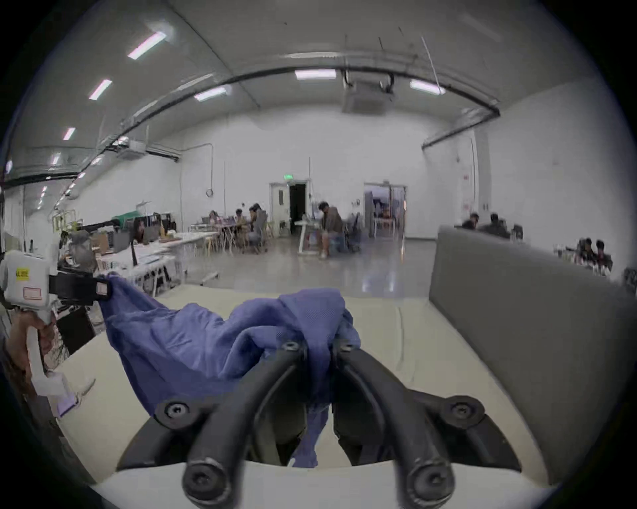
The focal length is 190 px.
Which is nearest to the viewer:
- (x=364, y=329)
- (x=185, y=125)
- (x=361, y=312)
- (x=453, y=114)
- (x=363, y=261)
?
(x=364, y=329)

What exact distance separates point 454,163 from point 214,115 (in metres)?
9.949

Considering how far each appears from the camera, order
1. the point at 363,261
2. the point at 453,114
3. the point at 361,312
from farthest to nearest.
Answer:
the point at 453,114
the point at 363,261
the point at 361,312

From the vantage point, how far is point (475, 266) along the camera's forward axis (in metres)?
0.671

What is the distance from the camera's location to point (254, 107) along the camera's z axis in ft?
17.191

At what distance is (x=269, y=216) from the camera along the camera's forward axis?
6.845m

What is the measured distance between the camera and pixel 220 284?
2591 mm

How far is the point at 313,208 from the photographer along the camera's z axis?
6.708 meters

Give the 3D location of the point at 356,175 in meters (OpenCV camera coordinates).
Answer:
(1.384, -2.865, 6.347)

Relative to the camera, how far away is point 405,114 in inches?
217.04

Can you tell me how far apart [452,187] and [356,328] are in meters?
7.948

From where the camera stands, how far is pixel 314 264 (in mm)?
3706

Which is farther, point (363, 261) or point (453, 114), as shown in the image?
point (453, 114)

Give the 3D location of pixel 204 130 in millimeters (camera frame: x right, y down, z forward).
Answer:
(-4914, -5368, 5971)

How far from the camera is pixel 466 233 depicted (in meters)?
0.747

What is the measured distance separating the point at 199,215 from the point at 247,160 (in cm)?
307.5

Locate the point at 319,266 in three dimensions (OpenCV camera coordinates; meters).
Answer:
(0.029, 0.221, 3.608)

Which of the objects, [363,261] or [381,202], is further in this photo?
[381,202]

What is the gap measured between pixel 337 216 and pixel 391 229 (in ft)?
11.906

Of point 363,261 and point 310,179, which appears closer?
point 363,261

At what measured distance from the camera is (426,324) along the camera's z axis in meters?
0.866

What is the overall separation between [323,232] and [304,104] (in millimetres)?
5492

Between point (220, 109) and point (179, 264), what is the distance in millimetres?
6946
